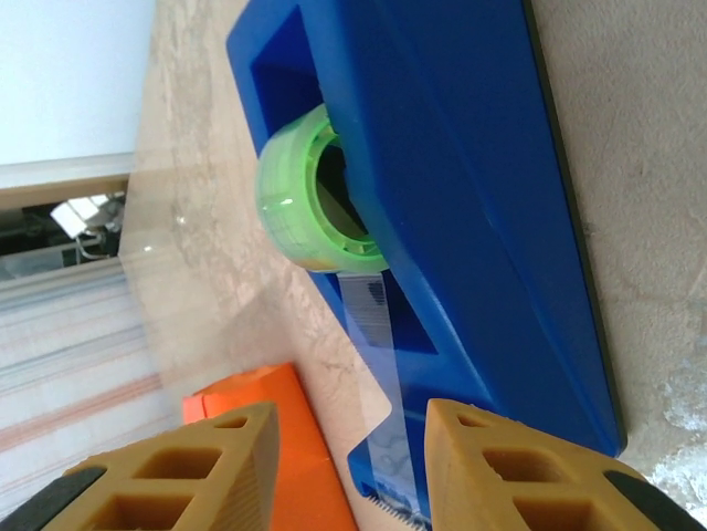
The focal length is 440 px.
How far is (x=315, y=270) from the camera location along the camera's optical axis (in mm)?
110

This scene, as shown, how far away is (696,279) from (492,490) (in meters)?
0.09

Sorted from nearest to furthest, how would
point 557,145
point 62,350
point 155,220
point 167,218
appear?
point 557,145
point 167,218
point 155,220
point 62,350

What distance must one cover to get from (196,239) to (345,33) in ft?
1.24

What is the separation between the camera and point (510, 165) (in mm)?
108

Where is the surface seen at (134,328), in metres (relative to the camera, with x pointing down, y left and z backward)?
(0.134, 0.446, -0.892)

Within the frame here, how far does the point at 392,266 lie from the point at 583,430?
0.07 metres

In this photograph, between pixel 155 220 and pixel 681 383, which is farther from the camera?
pixel 155 220

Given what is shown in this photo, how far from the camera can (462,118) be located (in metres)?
0.10

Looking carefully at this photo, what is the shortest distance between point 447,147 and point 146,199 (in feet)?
1.80

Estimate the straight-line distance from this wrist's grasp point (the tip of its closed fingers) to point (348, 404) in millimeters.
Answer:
178

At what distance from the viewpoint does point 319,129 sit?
0.315 ft

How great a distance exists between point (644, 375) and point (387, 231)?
0.290ft

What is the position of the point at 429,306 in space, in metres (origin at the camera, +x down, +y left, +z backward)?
(0.010, -0.018, -0.100)

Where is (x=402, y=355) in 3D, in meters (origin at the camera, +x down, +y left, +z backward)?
(0.026, -0.015, -0.122)

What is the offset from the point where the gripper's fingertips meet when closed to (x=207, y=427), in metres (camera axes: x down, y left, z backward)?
(-0.004, 0.027, 0.016)

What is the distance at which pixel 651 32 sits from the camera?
10.1cm

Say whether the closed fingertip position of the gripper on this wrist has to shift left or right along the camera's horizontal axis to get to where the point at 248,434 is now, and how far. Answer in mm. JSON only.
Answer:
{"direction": "left", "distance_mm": 19}

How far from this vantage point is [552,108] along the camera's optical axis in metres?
0.12

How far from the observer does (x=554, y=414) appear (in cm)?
11.3

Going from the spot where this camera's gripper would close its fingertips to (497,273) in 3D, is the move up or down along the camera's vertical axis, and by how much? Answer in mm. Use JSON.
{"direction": "up", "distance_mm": 31}

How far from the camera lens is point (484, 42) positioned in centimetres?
10.6

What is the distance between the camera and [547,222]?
0.11 meters

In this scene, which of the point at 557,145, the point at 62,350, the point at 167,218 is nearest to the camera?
the point at 557,145

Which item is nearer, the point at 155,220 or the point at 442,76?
the point at 442,76

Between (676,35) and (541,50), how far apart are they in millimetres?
32

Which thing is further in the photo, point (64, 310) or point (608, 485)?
point (64, 310)
